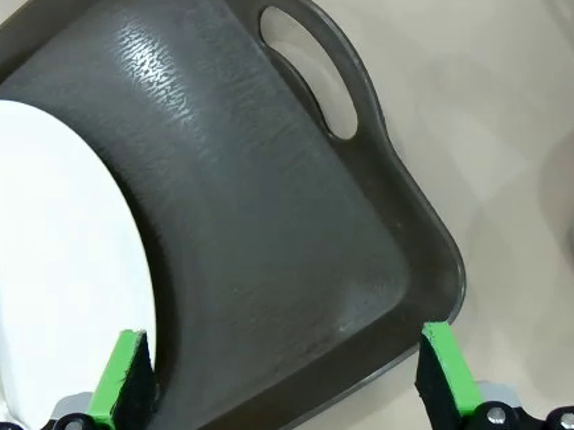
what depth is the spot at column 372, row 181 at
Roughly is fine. About 24 centimetres
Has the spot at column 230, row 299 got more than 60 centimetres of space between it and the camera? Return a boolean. False
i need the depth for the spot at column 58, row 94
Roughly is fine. About 27 centimetres
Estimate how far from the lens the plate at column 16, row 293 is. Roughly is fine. About 26 centimetres
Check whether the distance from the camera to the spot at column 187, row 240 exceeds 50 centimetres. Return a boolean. False
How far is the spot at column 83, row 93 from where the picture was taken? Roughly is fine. About 27 centimetres
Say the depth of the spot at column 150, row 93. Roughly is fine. About 26 centimetres
